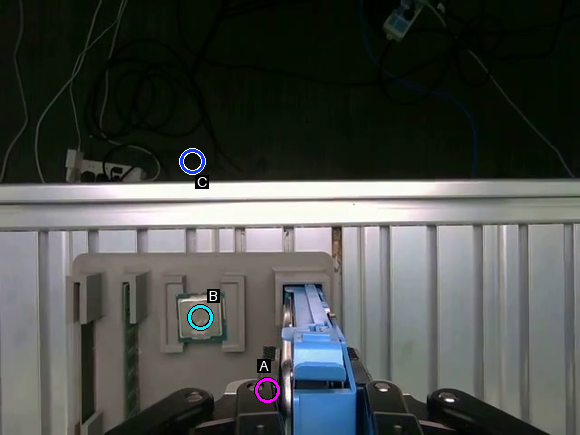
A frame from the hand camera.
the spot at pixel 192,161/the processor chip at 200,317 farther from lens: The spot at pixel 192,161
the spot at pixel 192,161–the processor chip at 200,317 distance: 0.905 m
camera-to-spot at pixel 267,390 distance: 0.109 m
